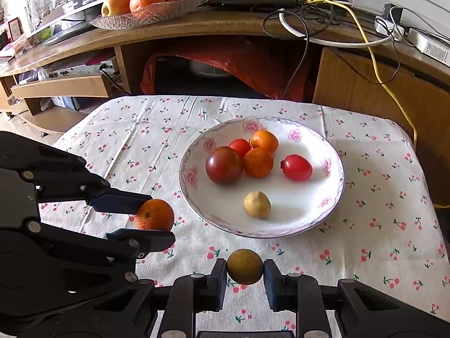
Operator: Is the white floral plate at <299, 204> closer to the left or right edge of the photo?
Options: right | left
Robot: right
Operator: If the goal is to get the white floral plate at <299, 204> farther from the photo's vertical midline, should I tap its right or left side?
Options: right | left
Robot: left
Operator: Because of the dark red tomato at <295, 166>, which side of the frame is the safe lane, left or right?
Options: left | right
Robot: left
